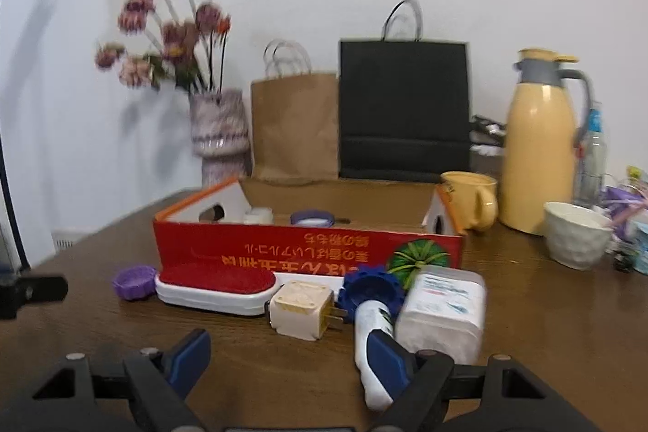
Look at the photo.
Question: Pulling the yellow thermos toward the side edge of the photo it's farthest from: left or right?
A. right B. left
Answer: B.

Question: From the camera's view, to catch the white tube before it topples sideways into the yellow thermos, put the support on its left or right side?
A. left B. right
Answer: B.

Question: If you rotated this photo by 180 degrees, would the yellow thermos be the lower of the two, compared with the cream plug adapter?
A. no B. yes
Answer: B.

Question: If the camera's view of one object were obstructed by the other after lining them up, which would be getting obstructed, the yellow thermos or the cream plug adapter?
A. the yellow thermos B. the cream plug adapter
Answer: A.

